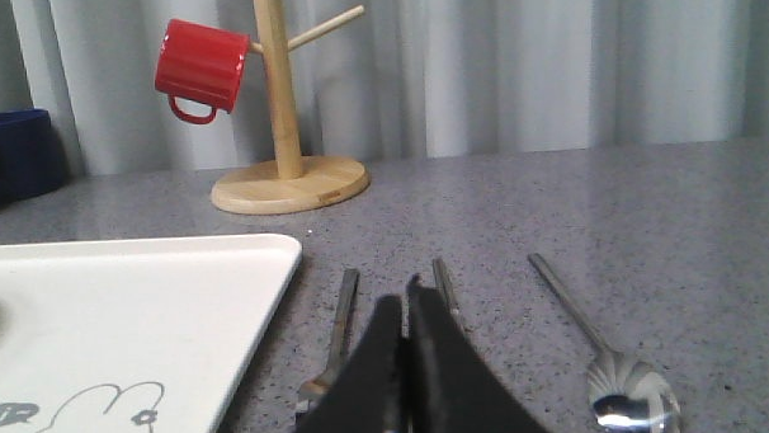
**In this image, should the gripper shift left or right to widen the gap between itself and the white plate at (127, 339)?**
Right.

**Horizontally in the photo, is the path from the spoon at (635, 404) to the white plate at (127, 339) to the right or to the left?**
Left.

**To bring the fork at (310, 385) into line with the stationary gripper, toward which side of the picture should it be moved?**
Right.

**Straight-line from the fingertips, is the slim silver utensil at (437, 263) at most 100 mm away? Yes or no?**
No.

